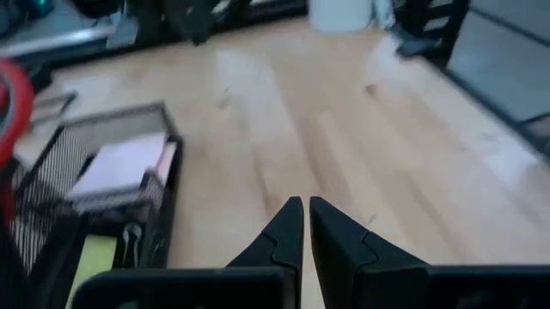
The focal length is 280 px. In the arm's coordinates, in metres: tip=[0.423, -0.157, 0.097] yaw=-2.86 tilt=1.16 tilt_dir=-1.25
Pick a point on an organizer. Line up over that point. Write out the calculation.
Organizer: at (43, 237)
Where the gripper would land: (309, 297)
Gap right in the image: about -0.175 m
Gap up in the image: about 0.031 m
Image right, in the arm's axes = (cos(yaw), sin(yaw)) = (cos(-2.86), sin(-2.86)) = (-0.961, -0.278)
Image up, in the arm's axes = (-sin(yaw), cos(yaw)) = (0.278, -0.961)
Move = gap right * image right + gap up * image up = -0.175 * (-0.961, -0.278) + 0.031 * (0.278, -0.961) = (0.177, 0.019) m
Target = tip + move = (0.423, -0.157) + (0.177, 0.019) = (0.600, -0.138) m
Length of the move = sqrt(0.177^2 + 0.019^2) = 0.178 m
Lined up to begin with (within 0.02 m)? 0.178 >= 0.02, so no
